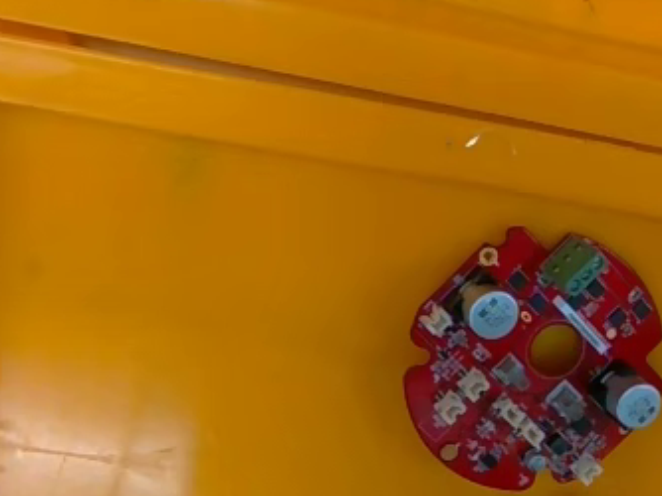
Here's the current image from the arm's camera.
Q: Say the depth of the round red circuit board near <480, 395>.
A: Roughly 26.0 centimetres from the viewpoint.
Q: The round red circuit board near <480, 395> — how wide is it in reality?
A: 9.0 centimetres
